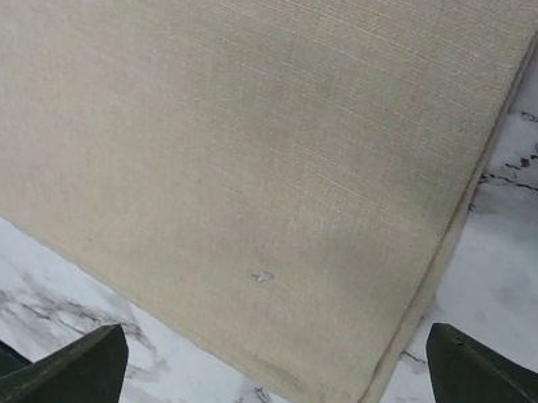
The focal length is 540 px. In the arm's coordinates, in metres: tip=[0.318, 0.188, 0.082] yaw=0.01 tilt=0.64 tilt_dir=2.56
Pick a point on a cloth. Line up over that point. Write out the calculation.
Cloth: at (242, 128)
Where the gripper would land: (372, 242)
Error right in the picture ≈ -0.055 m
Error up in the picture ≈ 0.035 m
Picture right, in the arm's axes = (cos(yaw), sin(yaw)) = (cos(0.01), sin(0.01)) = (1.000, 0.010)
Picture up, in the arm's axes = (-sin(yaw), cos(yaw)) = (-0.010, 1.000)
Move = error right × picture right + error up × picture up = -0.055 × (1.000, 0.010) + 0.035 × (-0.010, 1.000) = (-0.055, 0.034) m
Goal = tip + move = (0.318, 0.188) + (-0.055, 0.034) = (0.263, 0.222) m
Distance to move = √((-0.055)² + 0.034²) = 0.065 m
Lined up already (within 0.02 m)? 0.065 ≥ 0.02, so no
